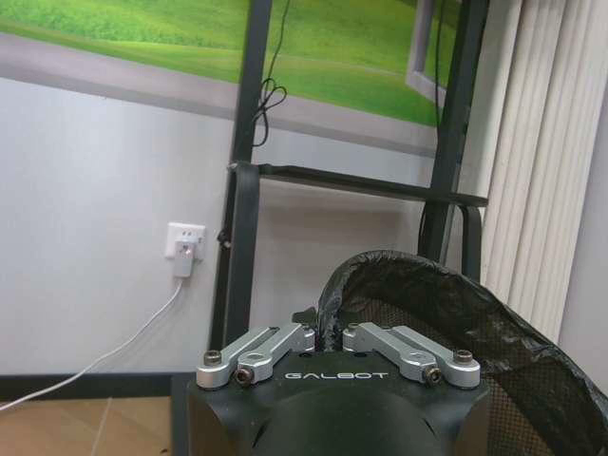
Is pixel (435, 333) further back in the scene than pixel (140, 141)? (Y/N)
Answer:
N
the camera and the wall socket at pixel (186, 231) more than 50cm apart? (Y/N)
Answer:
Y
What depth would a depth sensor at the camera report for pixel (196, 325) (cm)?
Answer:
92.9
